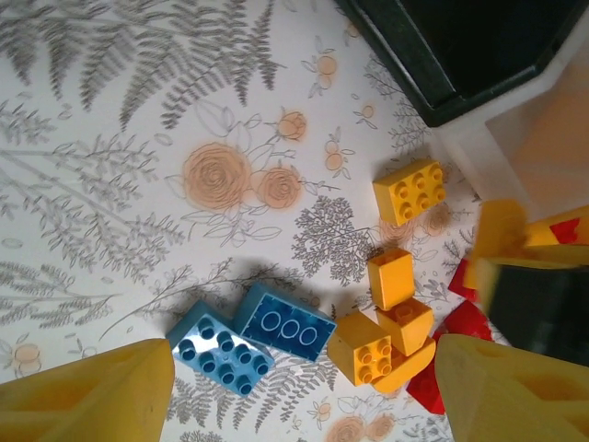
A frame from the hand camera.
Q: Is the white container at (520,147) at a smaller or larger distance from the camera than the blue brick at (203,343)? Pick closer or farther.
A. closer B. farther
A: B
Q: Does the blue brick at (203,343) have a width above 5 centimetres?
A. Yes B. No
A: B
Q: if the fingers only open to 2 centimetres, is the yellow brick at (411,189) too wide for them?
A. Yes B. No
A: A
Q: relative to the white container at (520,147), is the blue brick at (203,343) left or right in the picture?
A. right B. left
A: B
Q: Consider the blue brick at (203,343). Is the yellow brick at (411,189) to its right or its left in the image?
A. left B. right
A: B
Q: In image coordinates, must the blue brick at (203,343) move up or down to reach the yellow brick at (411,189)?
A. down B. up
A: B
